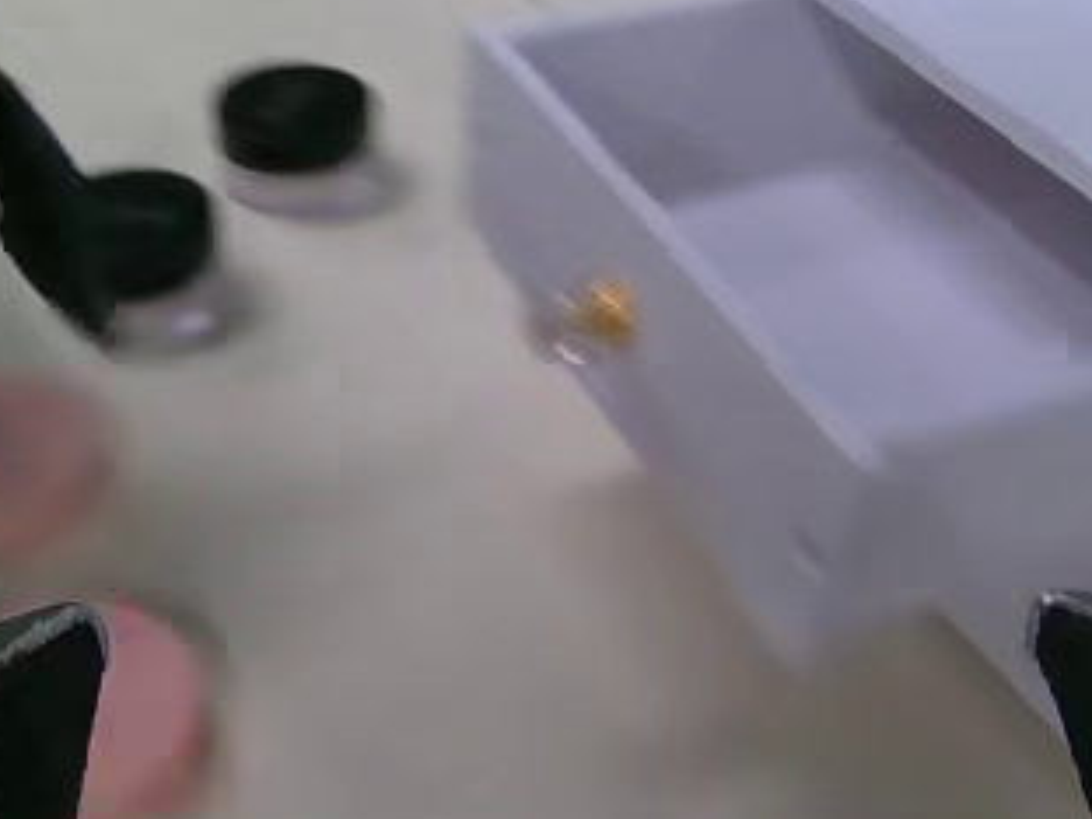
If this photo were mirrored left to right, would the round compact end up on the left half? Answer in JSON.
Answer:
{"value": "no"}
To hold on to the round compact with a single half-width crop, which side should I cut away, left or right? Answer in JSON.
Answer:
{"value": "right"}
